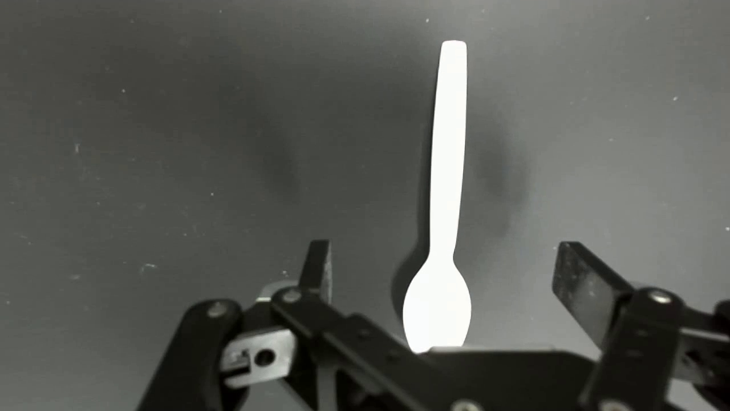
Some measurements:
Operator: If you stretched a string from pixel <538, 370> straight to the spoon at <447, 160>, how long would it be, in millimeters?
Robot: around 104mm
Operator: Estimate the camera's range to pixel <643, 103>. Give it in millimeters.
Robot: around 178mm
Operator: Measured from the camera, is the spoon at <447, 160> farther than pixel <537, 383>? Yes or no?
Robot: yes
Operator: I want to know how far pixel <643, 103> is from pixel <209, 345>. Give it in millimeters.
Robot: around 190mm
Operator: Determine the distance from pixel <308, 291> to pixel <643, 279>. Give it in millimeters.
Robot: around 173mm
